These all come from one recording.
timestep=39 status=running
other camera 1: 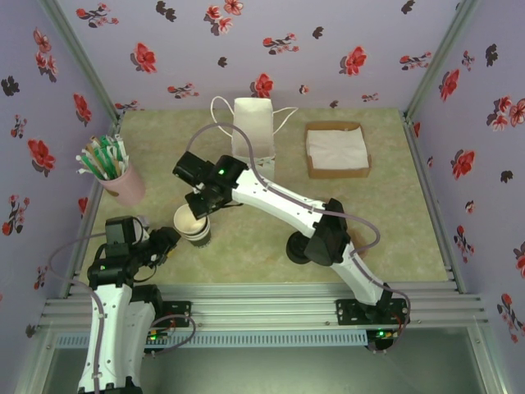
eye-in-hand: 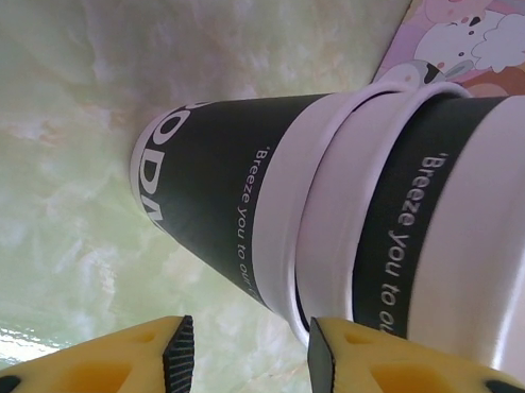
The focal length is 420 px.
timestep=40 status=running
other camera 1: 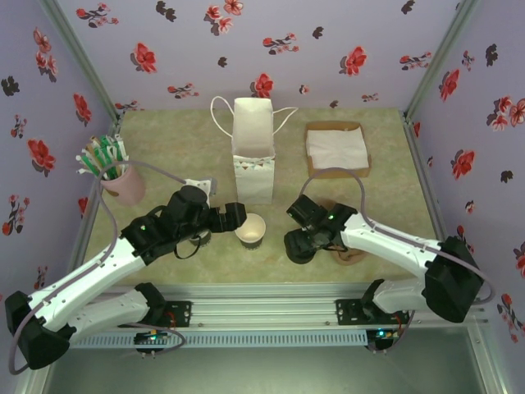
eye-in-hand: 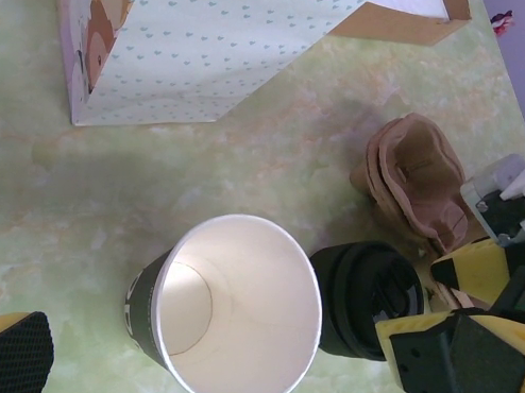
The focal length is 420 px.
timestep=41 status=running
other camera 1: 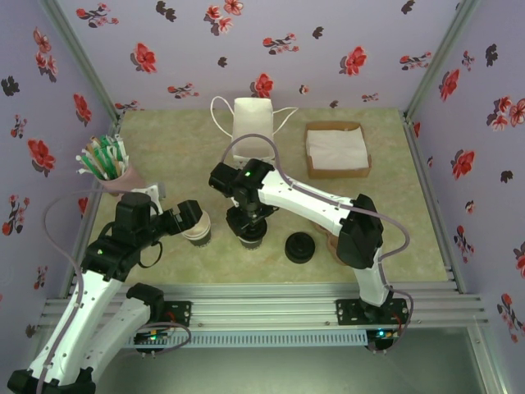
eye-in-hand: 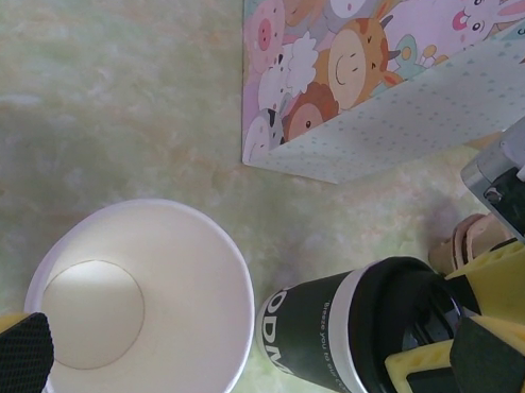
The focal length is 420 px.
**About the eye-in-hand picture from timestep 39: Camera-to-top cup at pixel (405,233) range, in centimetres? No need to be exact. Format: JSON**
{"estimate_cm": 9}

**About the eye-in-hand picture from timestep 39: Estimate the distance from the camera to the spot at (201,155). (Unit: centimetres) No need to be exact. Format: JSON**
{"estimate_cm": 14}

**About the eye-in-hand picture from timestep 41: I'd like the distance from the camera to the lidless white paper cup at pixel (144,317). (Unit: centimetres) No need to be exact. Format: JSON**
{"estimate_cm": 26}

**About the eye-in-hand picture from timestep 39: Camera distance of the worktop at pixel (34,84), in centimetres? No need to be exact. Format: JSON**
{"estimate_cm": 15}

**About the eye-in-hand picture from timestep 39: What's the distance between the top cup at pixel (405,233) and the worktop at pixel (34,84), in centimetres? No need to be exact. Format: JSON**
{"estimate_cm": 14}

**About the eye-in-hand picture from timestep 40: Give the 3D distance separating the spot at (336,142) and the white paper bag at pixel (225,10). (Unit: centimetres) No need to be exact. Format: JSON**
{"estimate_cm": 24}

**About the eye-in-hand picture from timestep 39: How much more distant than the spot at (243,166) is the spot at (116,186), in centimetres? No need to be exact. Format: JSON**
{"estimate_cm": 6}

